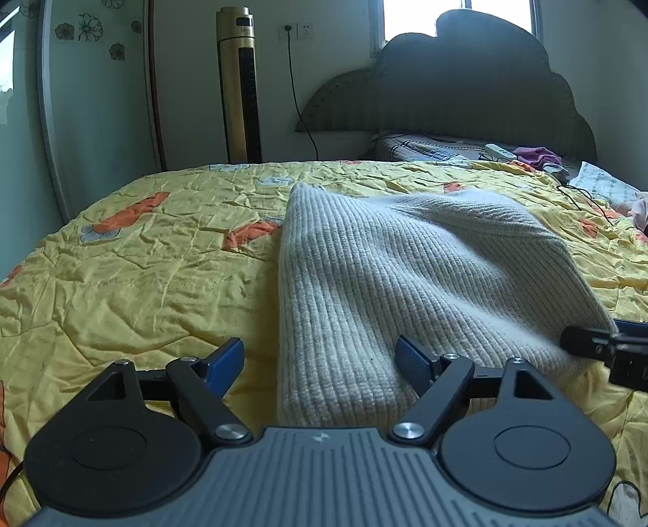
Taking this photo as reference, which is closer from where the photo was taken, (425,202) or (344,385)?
(344,385)

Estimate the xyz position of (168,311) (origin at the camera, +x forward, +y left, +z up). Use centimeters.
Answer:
(24.5, 13.6, -3.8)

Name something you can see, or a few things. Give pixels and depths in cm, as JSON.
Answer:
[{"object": "yellow quilt", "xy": [142, 264], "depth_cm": 31.5}]

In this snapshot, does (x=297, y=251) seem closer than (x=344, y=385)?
No

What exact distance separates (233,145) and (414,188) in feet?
2.387

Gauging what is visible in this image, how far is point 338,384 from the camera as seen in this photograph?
12.8cm

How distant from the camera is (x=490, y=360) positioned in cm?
13.1

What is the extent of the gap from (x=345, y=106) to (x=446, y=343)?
1442mm

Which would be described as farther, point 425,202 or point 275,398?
point 425,202

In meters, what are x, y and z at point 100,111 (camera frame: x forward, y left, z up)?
(0.826, 0.860, 0.614)

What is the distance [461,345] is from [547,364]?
58 millimetres

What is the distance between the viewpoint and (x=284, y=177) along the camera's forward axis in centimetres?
60.2

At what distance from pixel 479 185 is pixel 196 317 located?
612 millimetres

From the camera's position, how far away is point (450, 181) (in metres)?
0.600

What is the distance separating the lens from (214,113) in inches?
52.00

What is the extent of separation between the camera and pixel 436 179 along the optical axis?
1.980 ft

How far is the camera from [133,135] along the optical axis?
1109 millimetres

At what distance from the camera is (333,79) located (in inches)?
49.23
